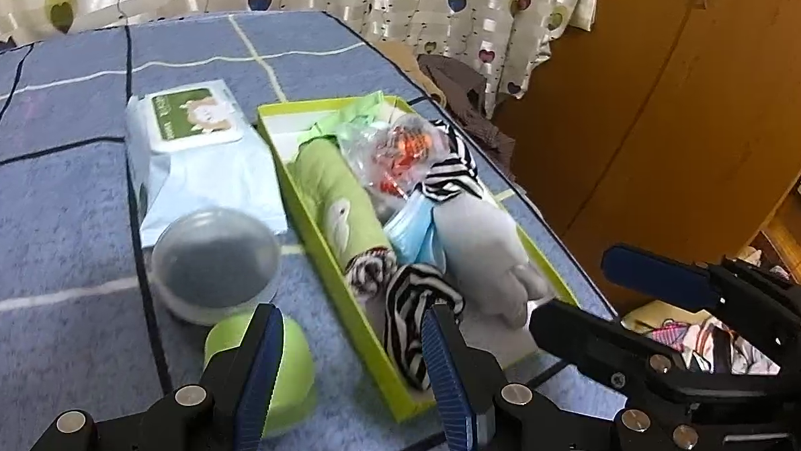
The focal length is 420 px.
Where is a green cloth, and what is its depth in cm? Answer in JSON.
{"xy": [338, 204], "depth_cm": 26.2}
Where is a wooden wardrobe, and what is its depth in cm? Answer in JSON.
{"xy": [666, 128], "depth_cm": 72.6}
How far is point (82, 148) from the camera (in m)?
0.32
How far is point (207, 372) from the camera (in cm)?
8.8
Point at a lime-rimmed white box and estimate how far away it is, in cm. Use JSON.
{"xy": [282, 122], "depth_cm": 37.5}
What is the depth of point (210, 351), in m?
0.17
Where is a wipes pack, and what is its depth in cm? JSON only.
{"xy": [196, 155], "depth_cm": 24.4}
